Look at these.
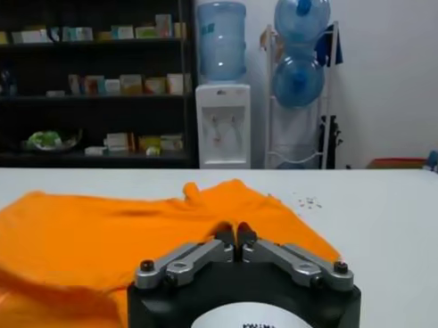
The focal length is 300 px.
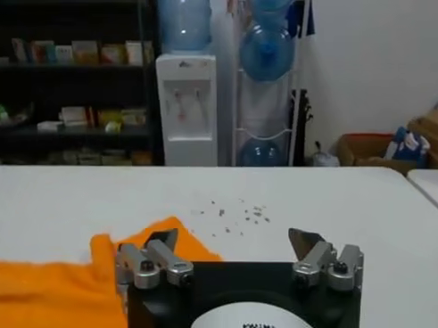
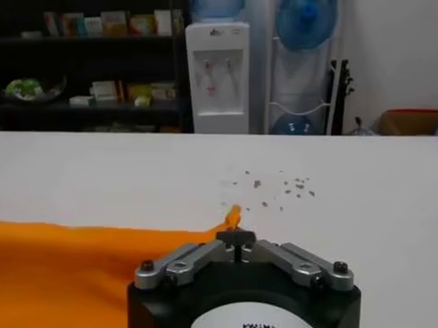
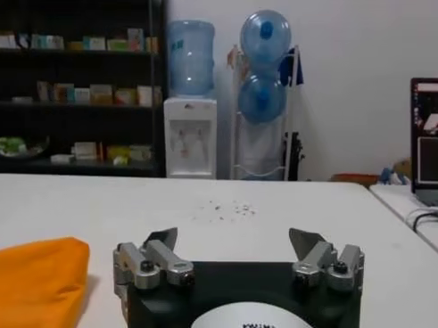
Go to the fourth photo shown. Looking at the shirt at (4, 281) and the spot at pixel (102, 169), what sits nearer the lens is the shirt at (4, 281).
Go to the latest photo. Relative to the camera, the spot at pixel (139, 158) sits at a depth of 1.94 meters.
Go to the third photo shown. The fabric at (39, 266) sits 0.26 meters from the camera.
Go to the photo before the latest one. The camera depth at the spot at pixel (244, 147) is 0.48 meters.
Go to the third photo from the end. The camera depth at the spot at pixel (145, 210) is 0.45 meters.
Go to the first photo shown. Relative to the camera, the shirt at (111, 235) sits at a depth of 0.43 meters.
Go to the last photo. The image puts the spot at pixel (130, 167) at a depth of 1.81 meters.
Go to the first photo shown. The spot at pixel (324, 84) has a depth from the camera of 1.47 meters.
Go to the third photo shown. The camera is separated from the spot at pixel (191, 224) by 0.33 meters.
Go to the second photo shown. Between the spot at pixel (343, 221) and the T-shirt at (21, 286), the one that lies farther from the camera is the spot at pixel (343, 221).
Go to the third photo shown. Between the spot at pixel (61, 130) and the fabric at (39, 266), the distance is 1.99 meters.
